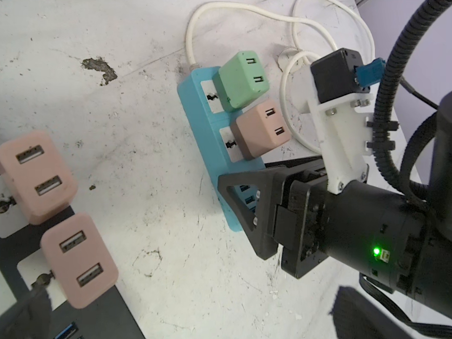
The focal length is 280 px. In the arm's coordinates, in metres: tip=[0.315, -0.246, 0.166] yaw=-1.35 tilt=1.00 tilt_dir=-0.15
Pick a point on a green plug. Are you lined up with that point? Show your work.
Green plug: at (241, 80)
Where the gripper would land, going straight down: (106, 297)
Error right in the picture ~ 0.091 m
Error up in the picture ~ 0.165 m
Picture right, in the arm's axes = (cos(yaw), sin(yaw)) = (cos(-1.35), sin(-1.35)) = (0.219, -0.976)
Picture up, in the arm's axes = (-sin(yaw), cos(yaw)) = (0.976, 0.219)
Move = error right * picture right + error up * picture up = 0.091 * (0.219, -0.976) + 0.165 * (0.976, 0.219) = (0.181, -0.053) m
New position = tip + move = (0.315, -0.246) + (0.181, -0.053) = (0.496, -0.299) m
Distance to move = sqrt(0.181**2 + (-0.053)**2) = 0.189 m
Lined up (within 0.02 m)? 0.189 >= 0.02, so no
